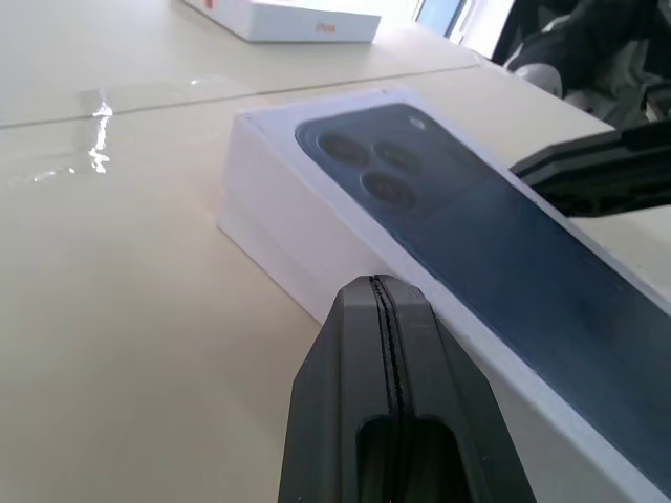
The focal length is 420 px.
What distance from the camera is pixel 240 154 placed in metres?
0.113

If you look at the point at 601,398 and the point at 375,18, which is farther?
the point at 375,18

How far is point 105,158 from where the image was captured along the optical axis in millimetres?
151

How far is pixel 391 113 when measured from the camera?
0.485ft

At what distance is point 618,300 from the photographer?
126 mm

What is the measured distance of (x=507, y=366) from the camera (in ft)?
0.288

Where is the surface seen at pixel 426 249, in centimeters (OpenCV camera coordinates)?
(2.2, -0.1, 10.3)

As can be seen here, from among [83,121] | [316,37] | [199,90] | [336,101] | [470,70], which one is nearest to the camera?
[336,101]

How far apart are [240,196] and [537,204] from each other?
103mm

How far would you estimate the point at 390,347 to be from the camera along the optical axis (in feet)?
0.225

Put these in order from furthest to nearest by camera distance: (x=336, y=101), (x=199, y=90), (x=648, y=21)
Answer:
(x=648, y=21)
(x=199, y=90)
(x=336, y=101)

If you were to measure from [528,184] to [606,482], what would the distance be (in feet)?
0.384

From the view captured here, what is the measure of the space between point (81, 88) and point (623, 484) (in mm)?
229

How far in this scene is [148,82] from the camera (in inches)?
8.02

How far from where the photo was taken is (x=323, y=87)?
0.279 m

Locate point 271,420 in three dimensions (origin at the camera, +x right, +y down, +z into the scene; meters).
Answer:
(-0.016, 0.041, 0.100)

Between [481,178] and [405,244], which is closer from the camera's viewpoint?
[405,244]

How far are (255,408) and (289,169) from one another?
2.35 inches

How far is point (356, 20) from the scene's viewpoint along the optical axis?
37.9 centimetres

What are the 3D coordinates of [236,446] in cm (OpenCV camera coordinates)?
(-2.3, 4.4, 9.3)

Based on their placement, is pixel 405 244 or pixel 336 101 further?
pixel 336 101
